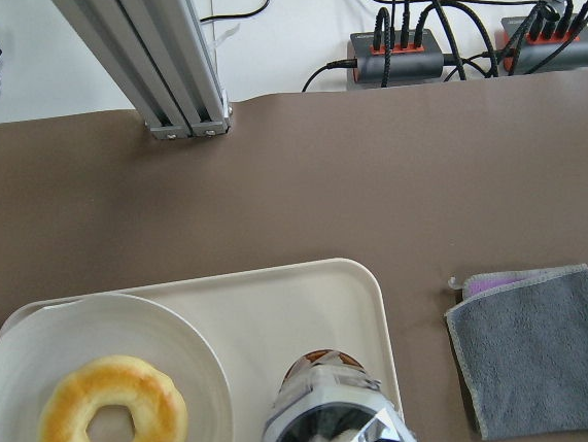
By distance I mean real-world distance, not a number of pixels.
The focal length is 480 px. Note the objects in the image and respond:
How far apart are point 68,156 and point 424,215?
311 millimetres

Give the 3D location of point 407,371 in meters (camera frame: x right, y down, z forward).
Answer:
(0.091, 0.121, 0.382)

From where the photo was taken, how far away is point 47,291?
39.3 centimetres

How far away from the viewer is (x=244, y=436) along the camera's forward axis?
37.1 cm

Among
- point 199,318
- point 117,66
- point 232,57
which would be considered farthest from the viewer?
point 232,57

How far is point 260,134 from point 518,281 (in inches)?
9.77

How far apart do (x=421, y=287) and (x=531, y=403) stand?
4.71 inches

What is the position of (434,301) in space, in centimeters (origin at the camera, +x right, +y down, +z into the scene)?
(11.6, 6.6, 39.2)

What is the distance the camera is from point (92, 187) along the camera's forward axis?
1.343ft

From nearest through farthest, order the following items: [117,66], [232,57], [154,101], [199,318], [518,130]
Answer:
[117,66], [154,101], [199,318], [518,130], [232,57]

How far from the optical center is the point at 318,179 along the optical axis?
0.41 meters

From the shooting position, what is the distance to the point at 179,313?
38.7 centimetres

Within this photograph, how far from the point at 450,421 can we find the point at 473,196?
0.19 metres

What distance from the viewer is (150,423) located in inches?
13.54

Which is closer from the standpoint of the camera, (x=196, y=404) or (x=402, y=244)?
(x=196, y=404)

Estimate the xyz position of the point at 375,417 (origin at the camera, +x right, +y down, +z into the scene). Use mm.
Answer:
(33, 80, 193)

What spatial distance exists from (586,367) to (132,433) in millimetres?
357

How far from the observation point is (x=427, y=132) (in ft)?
1.37

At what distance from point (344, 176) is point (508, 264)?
0.511 ft

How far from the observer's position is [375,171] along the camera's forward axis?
412mm

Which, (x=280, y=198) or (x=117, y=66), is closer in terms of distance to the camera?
(x=117, y=66)

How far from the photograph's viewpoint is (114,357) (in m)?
0.36

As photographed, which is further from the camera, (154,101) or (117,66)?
(154,101)
